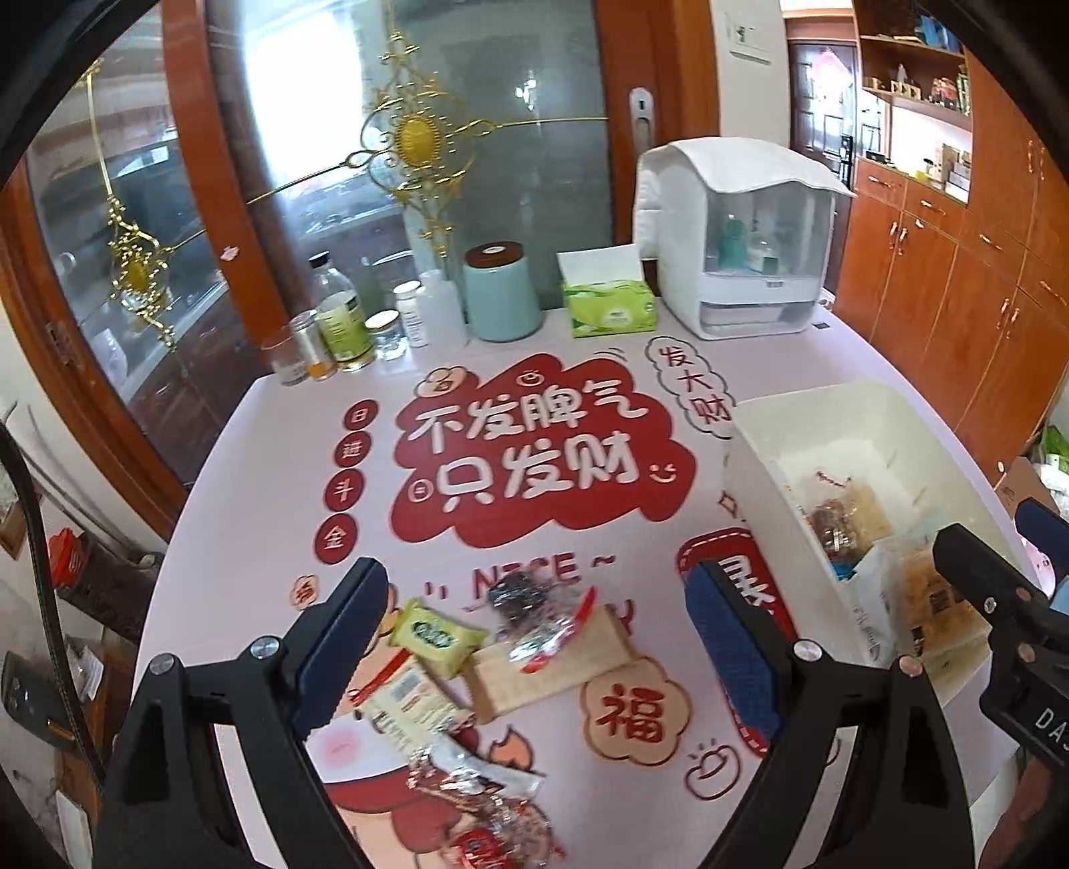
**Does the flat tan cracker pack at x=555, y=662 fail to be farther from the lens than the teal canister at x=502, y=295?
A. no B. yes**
B. yes

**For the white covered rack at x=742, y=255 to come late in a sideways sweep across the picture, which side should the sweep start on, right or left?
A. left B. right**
A. left

